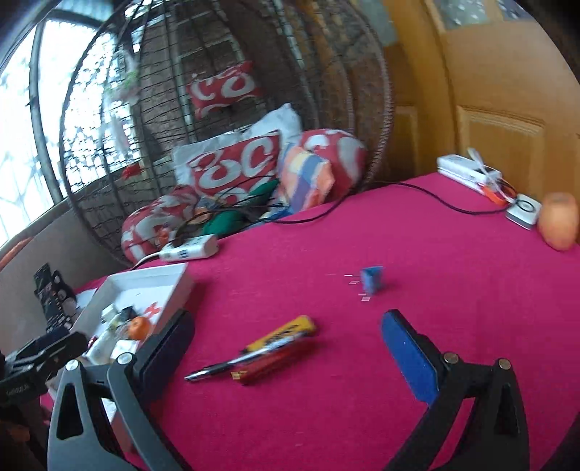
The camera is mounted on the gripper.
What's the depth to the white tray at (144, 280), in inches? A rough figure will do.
Somewhere near 13 inches.

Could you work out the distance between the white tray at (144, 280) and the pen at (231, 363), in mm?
roughly 271 millimeters

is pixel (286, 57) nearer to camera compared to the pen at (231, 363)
no

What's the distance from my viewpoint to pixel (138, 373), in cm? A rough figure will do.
It's 6 centimeters away.

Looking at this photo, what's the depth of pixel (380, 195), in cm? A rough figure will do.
Its depth is about 38 centimeters.

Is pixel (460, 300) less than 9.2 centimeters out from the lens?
no

